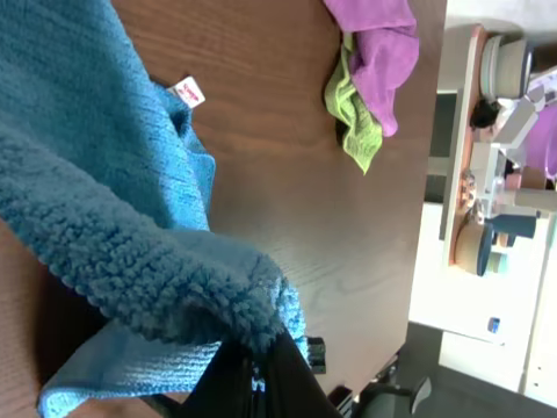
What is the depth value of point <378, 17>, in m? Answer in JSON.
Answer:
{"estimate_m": 0.45}
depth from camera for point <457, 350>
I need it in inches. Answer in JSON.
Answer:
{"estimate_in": 132}
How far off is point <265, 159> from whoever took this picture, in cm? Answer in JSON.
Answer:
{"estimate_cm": 39}
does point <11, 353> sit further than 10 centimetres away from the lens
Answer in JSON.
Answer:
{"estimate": true}
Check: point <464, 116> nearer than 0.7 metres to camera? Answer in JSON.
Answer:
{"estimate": false}
